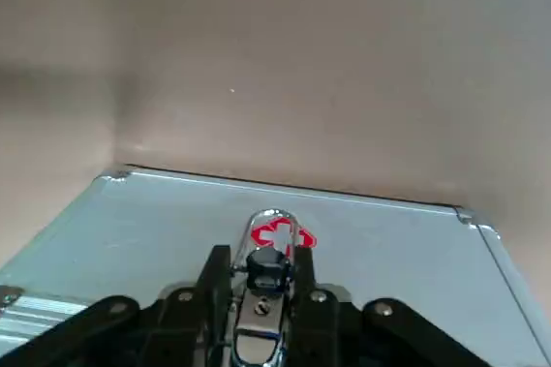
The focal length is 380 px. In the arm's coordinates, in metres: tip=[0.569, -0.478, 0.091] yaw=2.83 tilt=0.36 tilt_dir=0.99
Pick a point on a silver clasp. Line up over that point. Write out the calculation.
Silver clasp: at (262, 318)
Where the gripper would land: (263, 266)
Gap right in the picture ~ 0.003 m
Gap up in the picture ~ 0.000 m
Picture right, in the arm's axes = (cos(yaw), sin(yaw)) = (cos(2.83), sin(2.83)) = (-0.952, 0.307)
Picture up, in the arm's axes = (-sin(yaw), cos(yaw)) = (-0.307, -0.952)
Move = gap right * picture right + gap up * picture up = 0.003 * (-0.952, 0.307) + 0.000 * (-0.307, -0.952) = (-0.003, 0.001) m
Goal = tip + move = (0.569, -0.478) + (-0.003, 0.001) = (0.566, -0.477) m
Distance to move = sqrt((-0.003)**2 + 0.001**2) = 0.003 m
Lined up already (within 0.02 m)? 0.003 < 0.02, so yes
